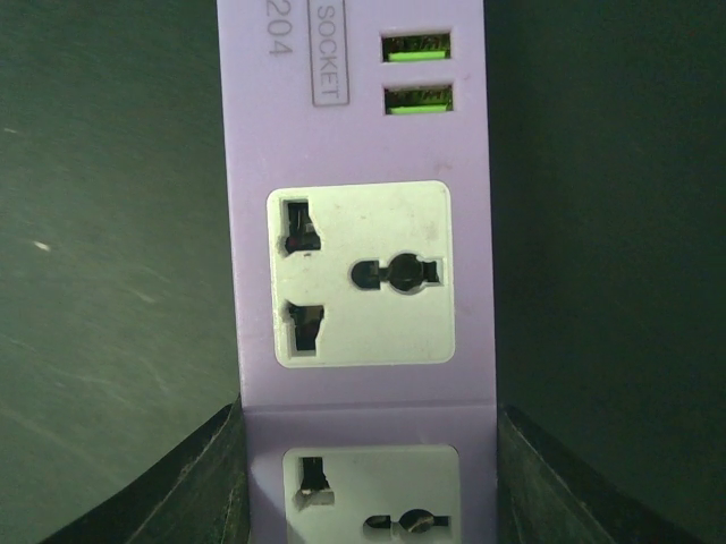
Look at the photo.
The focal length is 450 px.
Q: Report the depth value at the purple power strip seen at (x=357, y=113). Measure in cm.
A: It's 8.0 centimetres away.
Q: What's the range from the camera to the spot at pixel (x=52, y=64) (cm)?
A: That's 11.3 centimetres.
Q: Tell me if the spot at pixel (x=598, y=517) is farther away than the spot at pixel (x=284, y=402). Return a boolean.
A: False
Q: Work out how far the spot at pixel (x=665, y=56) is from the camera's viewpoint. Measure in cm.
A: About 10.4 centimetres from the camera.
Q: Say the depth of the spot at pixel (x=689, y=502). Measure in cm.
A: The depth is 11.1 centimetres.
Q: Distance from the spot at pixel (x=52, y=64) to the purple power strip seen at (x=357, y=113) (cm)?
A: The distance is about 8.9 centimetres.
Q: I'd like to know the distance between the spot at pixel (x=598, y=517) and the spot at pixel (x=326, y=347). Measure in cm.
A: I get 4.8 centimetres.
